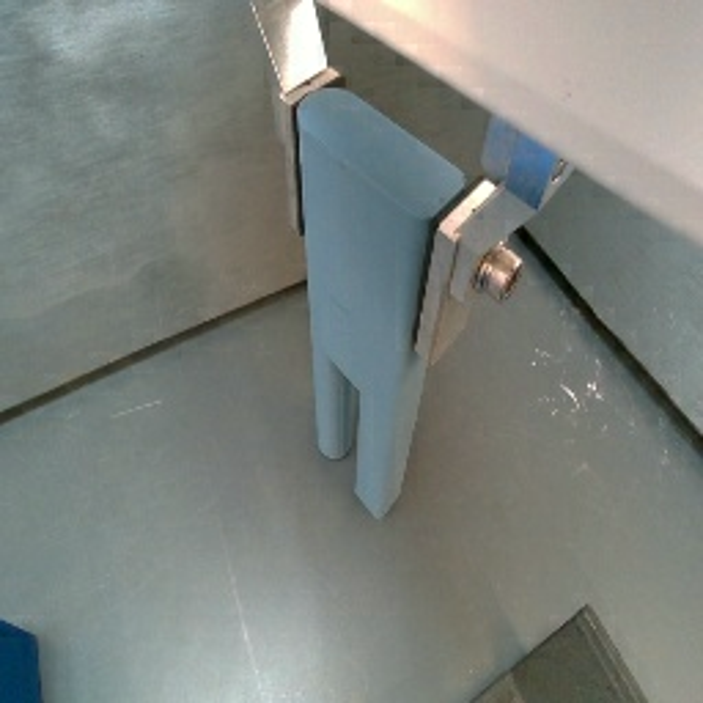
Measured from the camera, the point at [75, 166] sits behind the point at [517, 569] by 4 cm.
Measured from the camera, the closer of the point at [698, 358] and the point at [545, 591] is the point at [545, 591].
The point at [380, 281] appears at a camera distance of 13 cm.
The point at [531, 509] sits 23 cm from the camera.
The point at [435, 545] is at a depth of 22 cm.
